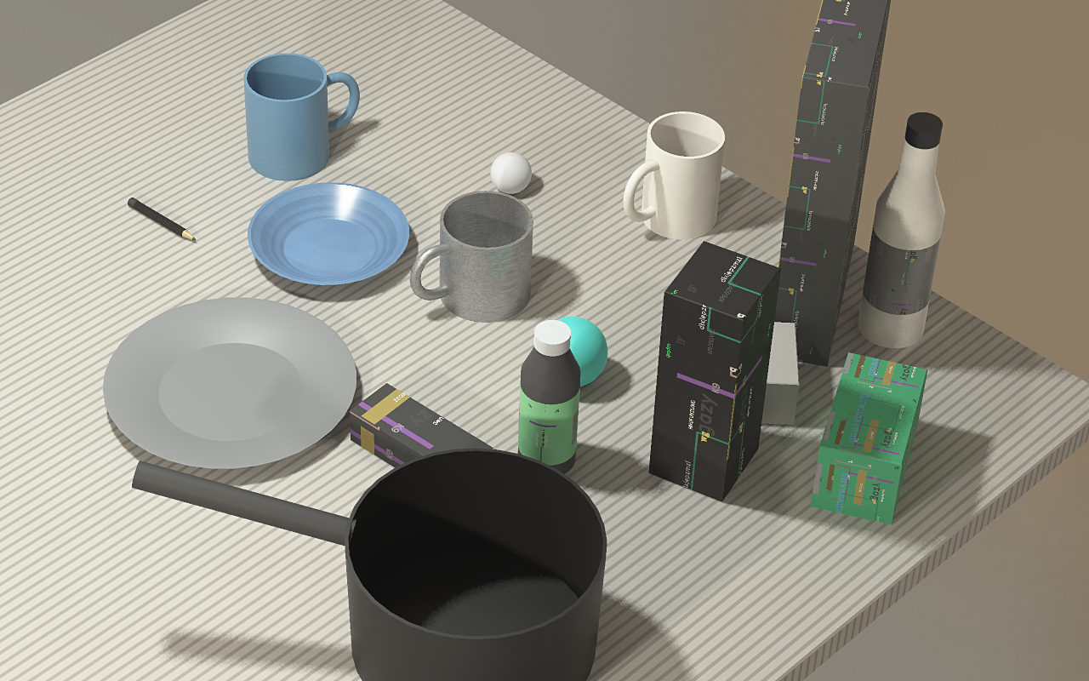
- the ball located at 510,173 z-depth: 8ft
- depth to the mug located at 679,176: 8ft
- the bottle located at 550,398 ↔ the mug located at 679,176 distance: 1ft
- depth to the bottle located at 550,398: 7ft
